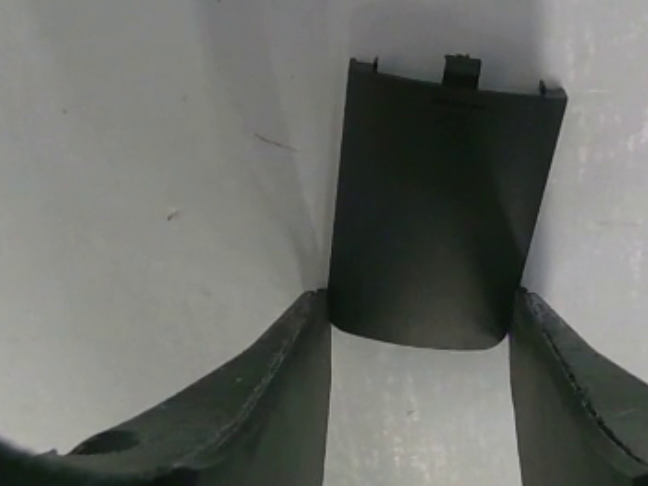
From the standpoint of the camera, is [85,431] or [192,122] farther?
[85,431]

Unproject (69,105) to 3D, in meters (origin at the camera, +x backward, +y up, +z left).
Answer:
(-0.137, 0.025, 0.046)

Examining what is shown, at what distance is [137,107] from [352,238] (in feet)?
0.15

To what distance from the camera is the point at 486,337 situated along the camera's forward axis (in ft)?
0.48

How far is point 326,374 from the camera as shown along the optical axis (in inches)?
4.96

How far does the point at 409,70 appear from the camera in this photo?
0.404ft

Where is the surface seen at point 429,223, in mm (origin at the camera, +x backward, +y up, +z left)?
(-133, 4, -20)

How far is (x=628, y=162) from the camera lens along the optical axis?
12.5 cm

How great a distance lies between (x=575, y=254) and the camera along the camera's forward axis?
0.14 meters

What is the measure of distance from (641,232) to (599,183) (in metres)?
0.01

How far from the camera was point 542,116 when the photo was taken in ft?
0.39

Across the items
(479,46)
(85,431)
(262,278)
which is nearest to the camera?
(479,46)

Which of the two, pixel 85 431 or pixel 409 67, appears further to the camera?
pixel 85 431

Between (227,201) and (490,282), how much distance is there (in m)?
0.05

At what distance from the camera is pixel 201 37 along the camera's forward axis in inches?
4.97

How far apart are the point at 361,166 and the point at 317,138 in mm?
10

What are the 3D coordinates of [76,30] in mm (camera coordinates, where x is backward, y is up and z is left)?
(-129, 37, 42)

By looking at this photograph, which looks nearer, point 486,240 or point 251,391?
point 251,391

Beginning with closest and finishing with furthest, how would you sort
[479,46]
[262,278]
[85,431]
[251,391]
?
[251,391]
[479,46]
[262,278]
[85,431]

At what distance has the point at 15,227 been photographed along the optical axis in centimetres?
15.2

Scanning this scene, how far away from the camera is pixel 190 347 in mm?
162

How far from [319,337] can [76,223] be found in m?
0.06

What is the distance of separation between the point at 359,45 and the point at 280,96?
17 mm
